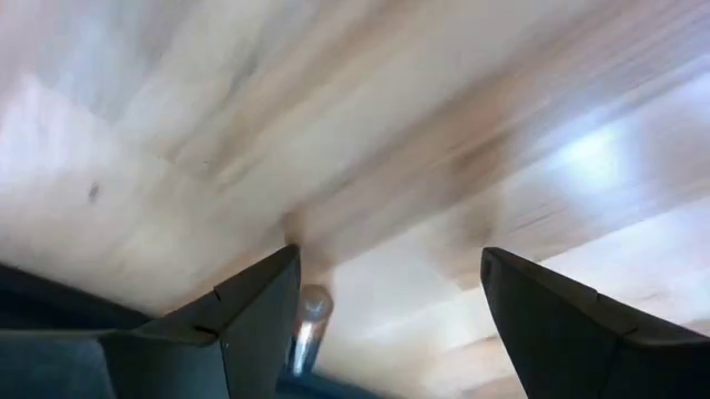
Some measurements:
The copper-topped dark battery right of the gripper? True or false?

False

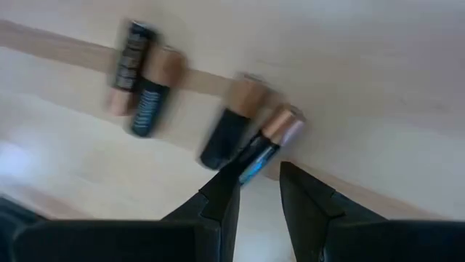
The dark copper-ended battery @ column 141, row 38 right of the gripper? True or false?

False

